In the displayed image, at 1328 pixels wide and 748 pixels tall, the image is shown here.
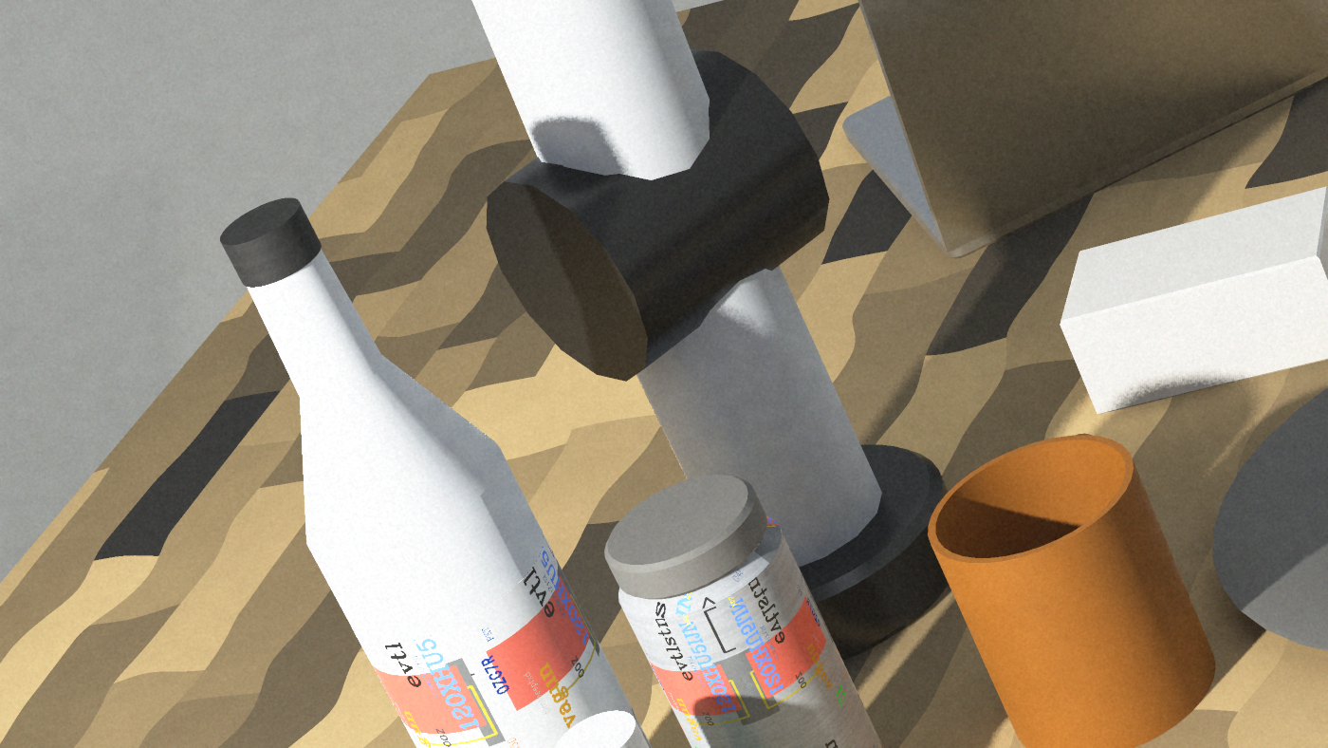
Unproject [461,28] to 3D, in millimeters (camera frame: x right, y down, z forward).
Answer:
(-284, -483, 4741)

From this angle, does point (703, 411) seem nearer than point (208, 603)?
Yes

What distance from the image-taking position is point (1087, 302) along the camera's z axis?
1.423m

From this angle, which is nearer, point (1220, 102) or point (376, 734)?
point (376, 734)

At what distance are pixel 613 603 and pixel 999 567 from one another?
31.9cm

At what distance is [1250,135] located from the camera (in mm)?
1613

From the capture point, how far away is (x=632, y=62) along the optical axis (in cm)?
126.0

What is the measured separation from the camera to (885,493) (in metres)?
1.380

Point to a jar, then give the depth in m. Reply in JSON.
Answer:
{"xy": [732, 622], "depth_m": 1.169}

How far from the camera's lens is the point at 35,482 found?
12.907 ft

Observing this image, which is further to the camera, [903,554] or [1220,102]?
[1220,102]

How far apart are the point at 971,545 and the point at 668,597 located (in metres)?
0.138

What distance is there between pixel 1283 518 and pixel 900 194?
0.451m

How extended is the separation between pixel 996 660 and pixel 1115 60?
44.3 centimetres

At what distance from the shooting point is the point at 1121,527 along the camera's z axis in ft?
3.902

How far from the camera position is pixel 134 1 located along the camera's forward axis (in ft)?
18.313

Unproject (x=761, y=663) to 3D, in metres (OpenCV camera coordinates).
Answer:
(0.034, 0.101, 1.177)

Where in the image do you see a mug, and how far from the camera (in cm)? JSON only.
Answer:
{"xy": [1075, 600], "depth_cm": 118.9}

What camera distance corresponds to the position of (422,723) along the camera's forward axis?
120.3 centimetres
